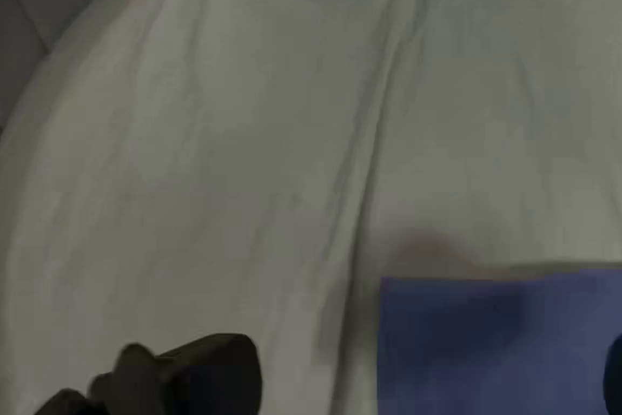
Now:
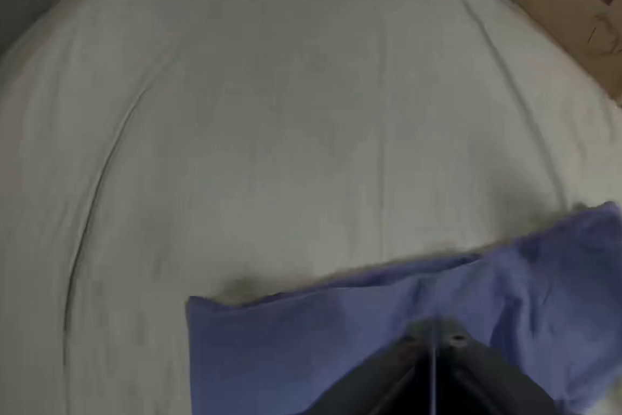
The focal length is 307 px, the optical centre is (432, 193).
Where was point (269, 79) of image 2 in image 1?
[591, 76]
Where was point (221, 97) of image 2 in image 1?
[539, 93]
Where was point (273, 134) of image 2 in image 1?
out of view
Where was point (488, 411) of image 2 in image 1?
on the gripper
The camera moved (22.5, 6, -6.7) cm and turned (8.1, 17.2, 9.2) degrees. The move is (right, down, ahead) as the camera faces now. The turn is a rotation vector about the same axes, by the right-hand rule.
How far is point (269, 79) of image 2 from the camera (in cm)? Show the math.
Match in image 1: (591, 76)
Lens distortion: too large to triangulate
Estimated depth: about 30.2 cm
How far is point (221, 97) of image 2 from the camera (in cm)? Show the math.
Match in image 1: (539, 93)
Lens distortion: too large to triangulate
Estimated depth: about 26.6 cm
